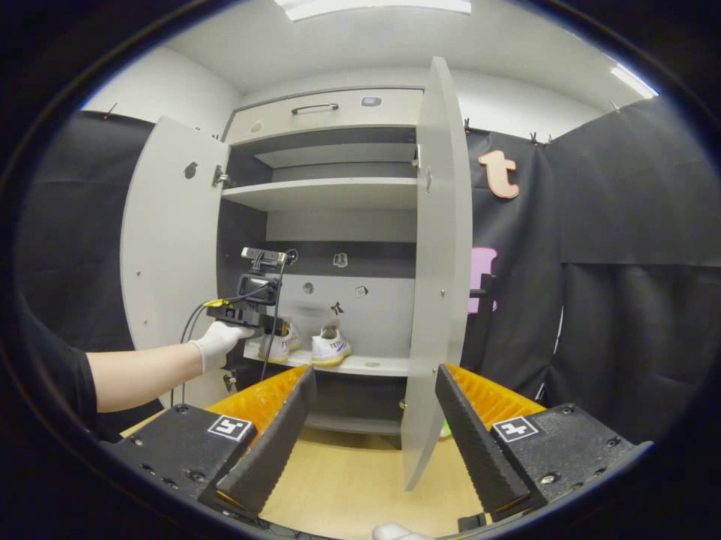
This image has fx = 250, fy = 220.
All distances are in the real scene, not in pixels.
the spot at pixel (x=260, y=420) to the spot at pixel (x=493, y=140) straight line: 1283 mm
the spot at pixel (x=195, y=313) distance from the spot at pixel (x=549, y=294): 1265 mm
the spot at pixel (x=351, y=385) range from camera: 664 mm
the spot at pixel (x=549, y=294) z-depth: 828 mm
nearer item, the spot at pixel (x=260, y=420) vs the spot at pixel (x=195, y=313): the spot at pixel (x=260, y=420)
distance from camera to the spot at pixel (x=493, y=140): 853 mm
